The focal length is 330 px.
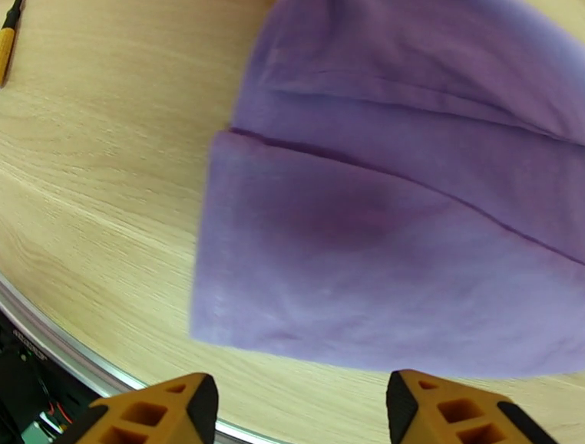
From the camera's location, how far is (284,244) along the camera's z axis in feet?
0.503

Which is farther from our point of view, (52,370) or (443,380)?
(52,370)

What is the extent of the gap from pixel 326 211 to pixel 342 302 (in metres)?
0.046

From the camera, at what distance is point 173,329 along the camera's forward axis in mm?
165

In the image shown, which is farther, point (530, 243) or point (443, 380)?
point (530, 243)

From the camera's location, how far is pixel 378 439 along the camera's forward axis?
6.73 inches

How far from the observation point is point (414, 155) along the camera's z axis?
5.63 inches

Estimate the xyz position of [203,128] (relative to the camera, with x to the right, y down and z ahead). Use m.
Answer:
(-0.043, -0.045, 0.147)

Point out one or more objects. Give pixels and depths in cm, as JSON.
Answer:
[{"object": "soft lavender T-shirt", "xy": [379, 240], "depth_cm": 15.0}, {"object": "grained wooden table", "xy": [96, 179], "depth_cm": 15.5}]

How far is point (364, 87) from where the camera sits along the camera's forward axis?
0.458ft

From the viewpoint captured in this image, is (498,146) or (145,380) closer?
(498,146)

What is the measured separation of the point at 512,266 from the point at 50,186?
281 mm

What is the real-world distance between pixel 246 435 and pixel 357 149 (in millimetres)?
189

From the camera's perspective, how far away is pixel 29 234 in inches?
6.45

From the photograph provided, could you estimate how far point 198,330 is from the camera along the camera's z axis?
16.4 centimetres

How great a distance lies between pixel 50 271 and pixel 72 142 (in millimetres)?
88

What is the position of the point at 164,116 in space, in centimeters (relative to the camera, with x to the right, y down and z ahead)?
(-6.4, -5.3, 14.7)

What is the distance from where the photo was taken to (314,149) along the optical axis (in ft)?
0.478
